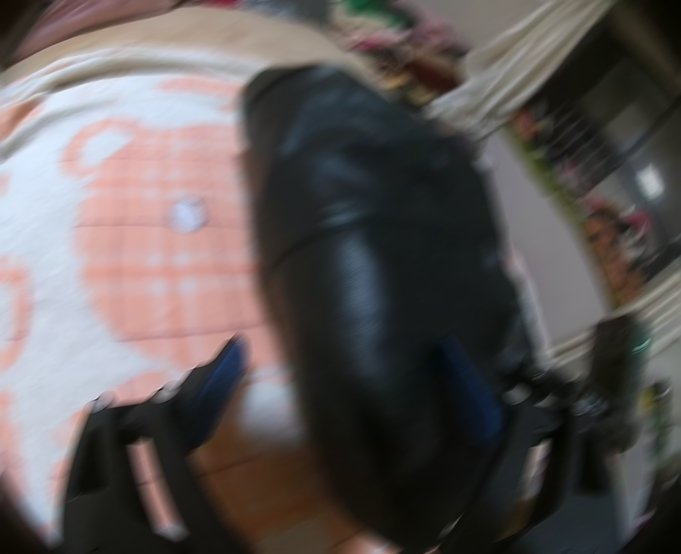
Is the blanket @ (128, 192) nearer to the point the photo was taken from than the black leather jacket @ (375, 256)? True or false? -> False
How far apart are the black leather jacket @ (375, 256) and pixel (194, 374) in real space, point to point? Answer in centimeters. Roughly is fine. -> 9
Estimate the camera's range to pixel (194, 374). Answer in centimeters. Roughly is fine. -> 8
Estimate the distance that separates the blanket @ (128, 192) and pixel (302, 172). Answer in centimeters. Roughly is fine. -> 15
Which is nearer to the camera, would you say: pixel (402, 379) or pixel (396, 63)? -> pixel (402, 379)
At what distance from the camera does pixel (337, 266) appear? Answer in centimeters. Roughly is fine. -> 11
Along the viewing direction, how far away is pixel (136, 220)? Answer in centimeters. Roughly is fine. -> 14
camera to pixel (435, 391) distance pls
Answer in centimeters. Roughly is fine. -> 10
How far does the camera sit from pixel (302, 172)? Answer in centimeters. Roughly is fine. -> 12
